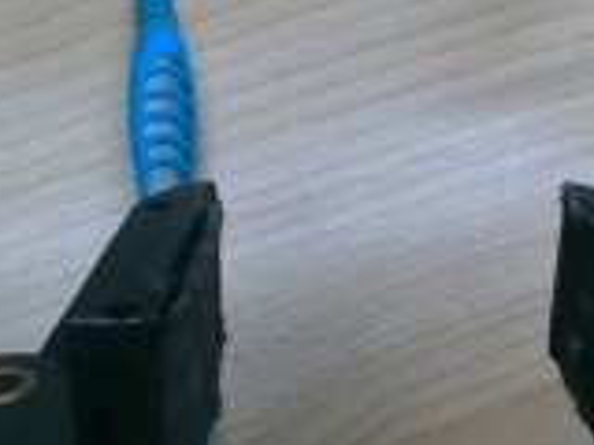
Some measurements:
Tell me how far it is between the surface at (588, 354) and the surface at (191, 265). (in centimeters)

4.7 cm

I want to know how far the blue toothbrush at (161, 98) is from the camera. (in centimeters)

15.3 cm

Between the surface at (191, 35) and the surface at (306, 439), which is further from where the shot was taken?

the surface at (191, 35)

